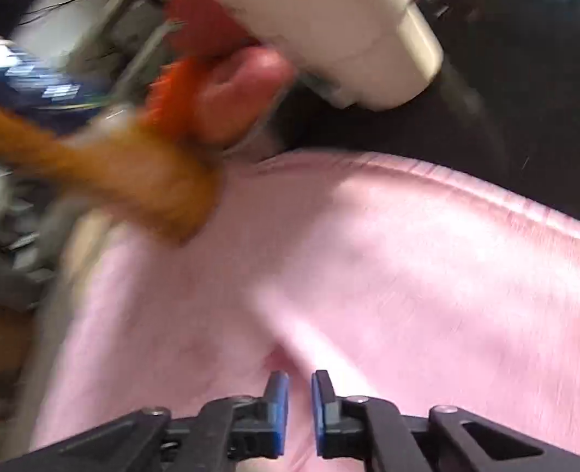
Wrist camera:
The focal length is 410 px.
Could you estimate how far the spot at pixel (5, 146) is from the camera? approximately 9.0 in
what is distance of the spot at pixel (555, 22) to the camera approximately 6.7 in
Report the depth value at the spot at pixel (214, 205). approximately 12.3 in
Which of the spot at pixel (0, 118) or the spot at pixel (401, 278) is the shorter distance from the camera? the spot at pixel (401, 278)
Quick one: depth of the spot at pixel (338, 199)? approximately 8.7 in
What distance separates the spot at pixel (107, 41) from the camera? approximately 75.2 in
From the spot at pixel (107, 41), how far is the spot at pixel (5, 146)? approximately 84.1 in
